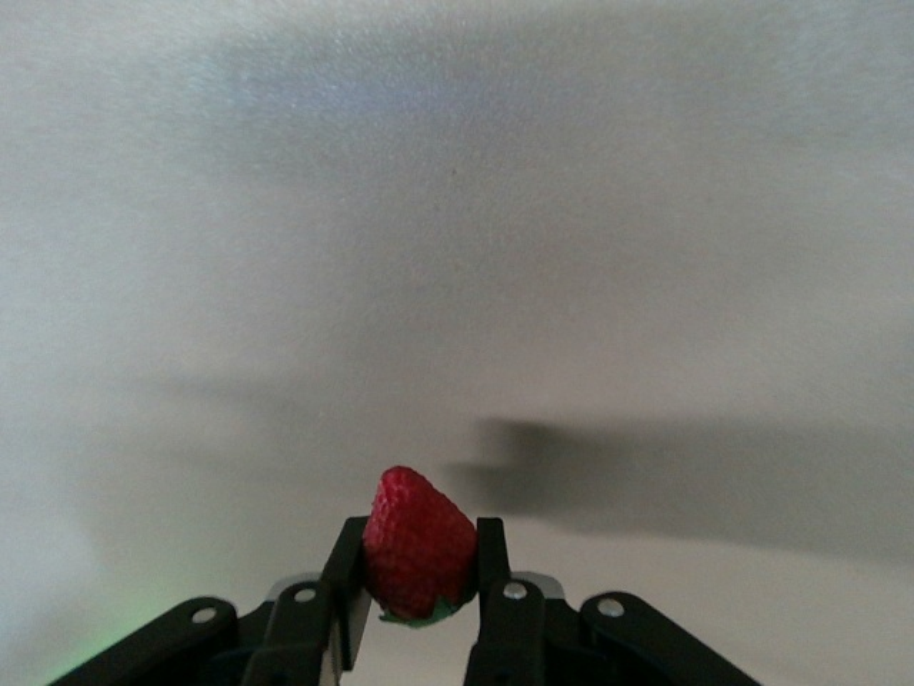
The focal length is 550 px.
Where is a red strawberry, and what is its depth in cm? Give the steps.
Pixel: (417, 539)
Endpoints: (401, 618), (433, 488)
Apparent size = √((433 − 401)² + (618 − 488)²) = 134 px
True size ≈ 3.3 cm
Distance from the camera = focal length × true size / apparent size = 550 × 3.3 / 134 = 13.5 cm
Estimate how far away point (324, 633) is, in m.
0.10
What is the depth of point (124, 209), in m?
0.17
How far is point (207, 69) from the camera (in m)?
0.14
